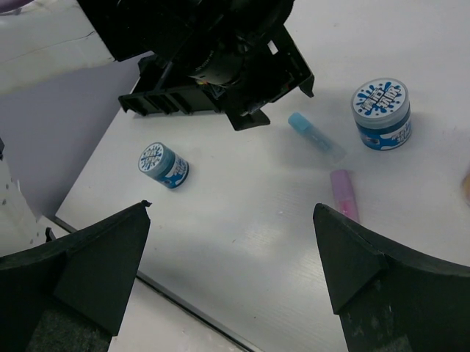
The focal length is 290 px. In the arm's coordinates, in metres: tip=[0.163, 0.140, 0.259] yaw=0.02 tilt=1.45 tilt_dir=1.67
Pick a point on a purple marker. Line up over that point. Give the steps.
Purple marker: at (343, 192)
Where the gripper would land: (347, 288)
Error right in the picture: about 0.019 m
Error up in the picture: about 0.113 m
Picture right, in the arm's axes = (cos(yaw), sin(yaw)) = (cos(0.02), sin(0.02)) = (1.000, 0.020)
Picture up, in the arm's axes = (-sin(yaw), cos(yaw)) = (-0.020, 1.000)
Move = error right * picture right + error up * picture up = 0.019 * (1.000, 0.020) + 0.113 * (-0.020, 1.000) = (0.017, 0.113) m
New position = tip + move = (0.163, 0.140) + (0.017, 0.113) = (0.180, 0.253) m
Length of the move = sqrt(0.017^2 + 0.113^2) = 0.114 m
Lined up before moving (within 0.02 m)? 0.114 >= 0.02, so no
